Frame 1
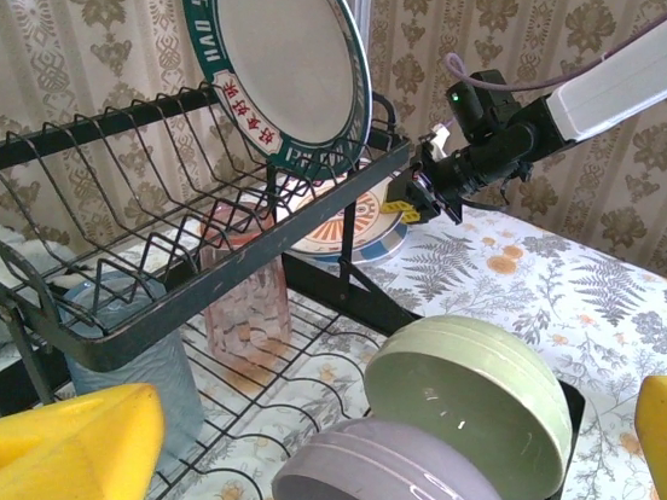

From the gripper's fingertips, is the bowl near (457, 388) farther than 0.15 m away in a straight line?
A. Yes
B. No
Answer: A
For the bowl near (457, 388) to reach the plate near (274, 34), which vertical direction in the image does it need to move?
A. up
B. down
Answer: A
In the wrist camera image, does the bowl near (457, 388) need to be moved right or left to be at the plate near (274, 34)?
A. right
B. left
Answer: B
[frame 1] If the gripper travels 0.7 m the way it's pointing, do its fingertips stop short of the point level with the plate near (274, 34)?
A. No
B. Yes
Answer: A
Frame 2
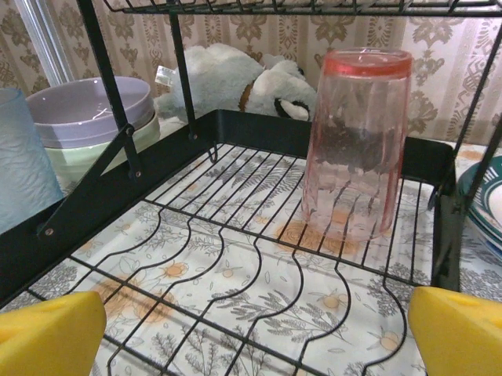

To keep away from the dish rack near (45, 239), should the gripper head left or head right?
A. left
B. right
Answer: B
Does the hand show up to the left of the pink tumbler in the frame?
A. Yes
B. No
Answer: A
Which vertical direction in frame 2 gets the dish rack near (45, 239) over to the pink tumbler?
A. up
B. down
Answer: A
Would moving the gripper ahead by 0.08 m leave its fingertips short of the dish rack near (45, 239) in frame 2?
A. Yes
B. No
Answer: A
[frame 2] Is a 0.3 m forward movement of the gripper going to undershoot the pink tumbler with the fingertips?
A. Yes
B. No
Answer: B
